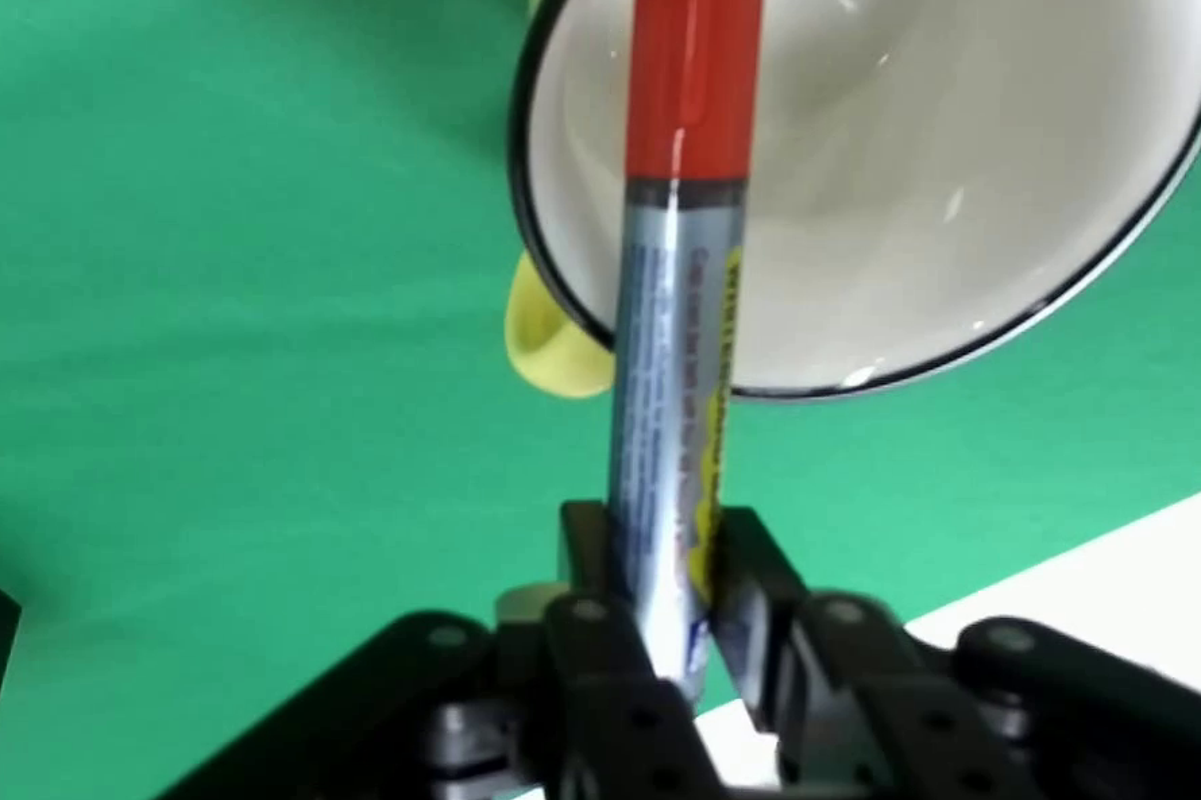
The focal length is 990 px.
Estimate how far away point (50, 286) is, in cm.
25.9
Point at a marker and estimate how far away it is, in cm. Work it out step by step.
Position in the image: (678, 331)
Opposite edges: (615, 324), (732, 333)
Span in pixels = sqrt((732 - 615)**2 + (333 - 324)**2) = 117 px
Physical span ~ 1.7 cm
Distance from the camera = focal length * physical span / span in pixels = 990 * 1.7 / 117 = 14.4 cm
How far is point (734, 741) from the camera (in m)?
0.58
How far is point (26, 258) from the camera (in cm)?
25.2
